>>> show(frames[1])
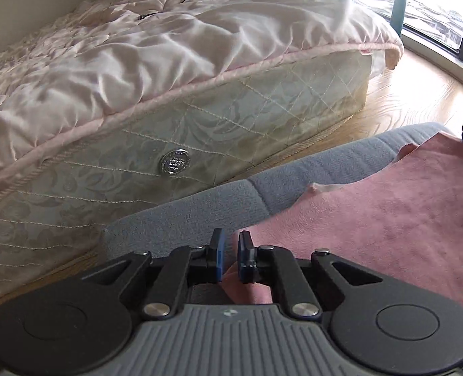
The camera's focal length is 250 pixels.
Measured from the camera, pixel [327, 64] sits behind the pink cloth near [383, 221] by 13.2 cm.
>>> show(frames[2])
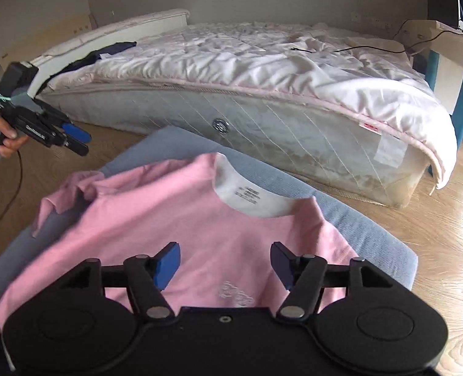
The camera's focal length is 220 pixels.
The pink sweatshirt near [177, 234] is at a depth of 26.6 cm.
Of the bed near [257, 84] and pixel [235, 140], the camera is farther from pixel [235, 140].
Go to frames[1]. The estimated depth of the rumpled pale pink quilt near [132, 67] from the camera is 20.5 cm.
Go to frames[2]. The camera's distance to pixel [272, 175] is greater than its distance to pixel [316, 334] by 29.1 cm.
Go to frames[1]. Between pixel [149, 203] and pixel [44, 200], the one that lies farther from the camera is pixel [149, 203].
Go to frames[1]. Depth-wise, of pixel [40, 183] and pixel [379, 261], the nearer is pixel [379, 261].
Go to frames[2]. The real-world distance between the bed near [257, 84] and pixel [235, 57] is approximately 10.2 cm.
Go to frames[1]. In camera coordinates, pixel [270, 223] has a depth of 23.4 cm.
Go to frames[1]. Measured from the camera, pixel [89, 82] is 19.1 cm away.
